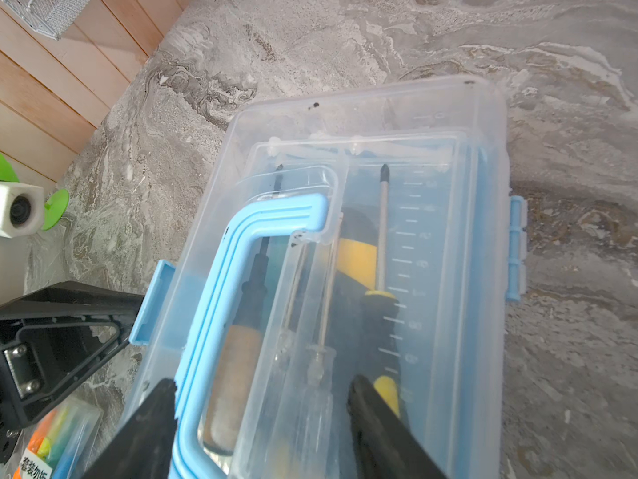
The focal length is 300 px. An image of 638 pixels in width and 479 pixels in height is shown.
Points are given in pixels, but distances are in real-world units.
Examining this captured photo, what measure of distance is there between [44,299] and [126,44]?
59.9 centimetres

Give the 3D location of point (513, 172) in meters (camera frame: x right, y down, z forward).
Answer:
(0.138, -0.047, 0.248)

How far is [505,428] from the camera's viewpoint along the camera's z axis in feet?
0.647

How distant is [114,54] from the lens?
529 mm

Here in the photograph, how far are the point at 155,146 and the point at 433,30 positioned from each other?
14.77 inches

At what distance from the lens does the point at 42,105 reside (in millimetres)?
462

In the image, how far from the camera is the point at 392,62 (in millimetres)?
321

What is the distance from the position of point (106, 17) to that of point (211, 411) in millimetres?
705

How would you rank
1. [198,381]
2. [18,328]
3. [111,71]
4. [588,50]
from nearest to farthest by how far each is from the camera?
[198,381]
[18,328]
[588,50]
[111,71]

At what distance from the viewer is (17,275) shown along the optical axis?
17.2 cm

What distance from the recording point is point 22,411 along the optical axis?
140mm

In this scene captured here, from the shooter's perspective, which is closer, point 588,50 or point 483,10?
point 588,50

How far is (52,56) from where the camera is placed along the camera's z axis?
0.447 m

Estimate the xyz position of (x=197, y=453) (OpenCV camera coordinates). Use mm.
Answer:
(-47, 77, 111)

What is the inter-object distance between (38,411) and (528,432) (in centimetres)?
27.6

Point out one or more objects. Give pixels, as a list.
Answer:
- light-blue tool case (450, 249)

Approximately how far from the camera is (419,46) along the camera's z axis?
31.7 centimetres

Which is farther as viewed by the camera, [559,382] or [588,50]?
[588,50]
